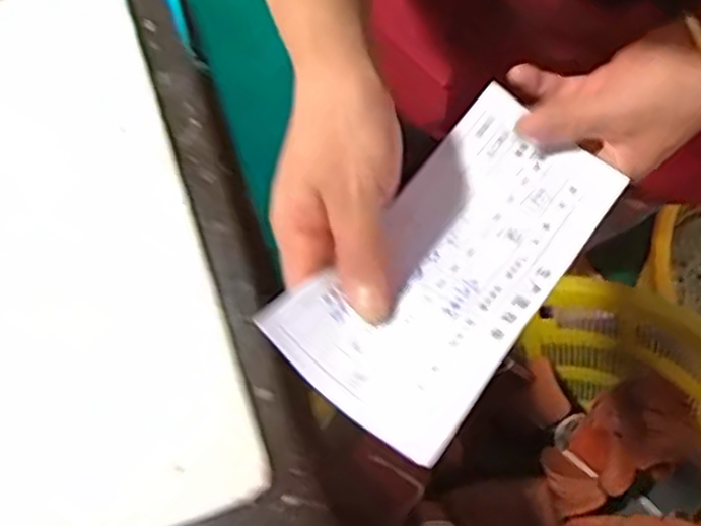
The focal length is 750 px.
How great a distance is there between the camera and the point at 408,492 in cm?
77.2

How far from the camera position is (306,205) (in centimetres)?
33.8

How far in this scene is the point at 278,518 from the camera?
0.403 m

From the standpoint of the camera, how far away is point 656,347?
76.7 cm

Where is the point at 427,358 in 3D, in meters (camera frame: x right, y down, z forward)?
(0.035, 0.043, 0.336)

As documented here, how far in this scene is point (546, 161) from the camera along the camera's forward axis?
411 millimetres

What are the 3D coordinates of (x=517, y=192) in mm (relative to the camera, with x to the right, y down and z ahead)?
(92, -39, 406)

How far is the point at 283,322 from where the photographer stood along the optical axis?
330mm

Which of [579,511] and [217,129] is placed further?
[579,511]

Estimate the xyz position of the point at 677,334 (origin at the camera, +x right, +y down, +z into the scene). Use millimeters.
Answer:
(334, 73, 748)

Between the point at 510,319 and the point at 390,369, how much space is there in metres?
0.066

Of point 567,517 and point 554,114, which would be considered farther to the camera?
point 567,517

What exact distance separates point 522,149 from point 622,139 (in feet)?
0.174

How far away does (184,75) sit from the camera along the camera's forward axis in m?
0.464

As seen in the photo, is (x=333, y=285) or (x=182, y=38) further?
(x=182, y=38)

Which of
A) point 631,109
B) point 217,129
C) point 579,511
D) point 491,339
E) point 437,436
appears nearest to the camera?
point 437,436

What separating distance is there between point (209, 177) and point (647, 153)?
9.81 inches

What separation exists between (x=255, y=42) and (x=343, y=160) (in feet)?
3.493

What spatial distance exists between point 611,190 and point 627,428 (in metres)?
0.412

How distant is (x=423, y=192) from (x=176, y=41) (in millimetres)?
192

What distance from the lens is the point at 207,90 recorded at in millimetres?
465

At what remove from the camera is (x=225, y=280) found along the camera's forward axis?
17.05 inches

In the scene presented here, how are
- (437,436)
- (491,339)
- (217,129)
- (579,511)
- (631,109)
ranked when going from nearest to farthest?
1. (437,436)
2. (491,339)
3. (631,109)
4. (217,129)
5. (579,511)
